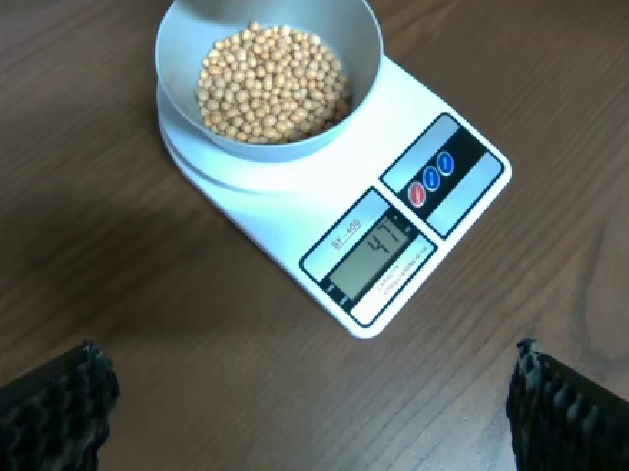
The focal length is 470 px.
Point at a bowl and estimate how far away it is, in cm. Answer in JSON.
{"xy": [323, 7], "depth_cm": 27.9}
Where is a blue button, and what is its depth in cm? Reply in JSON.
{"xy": [444, 158], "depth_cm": 29.9}
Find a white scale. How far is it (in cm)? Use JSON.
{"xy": [358, 214], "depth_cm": 28.3}
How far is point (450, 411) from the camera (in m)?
0.27
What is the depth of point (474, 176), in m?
0.30
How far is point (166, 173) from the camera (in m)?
0.31
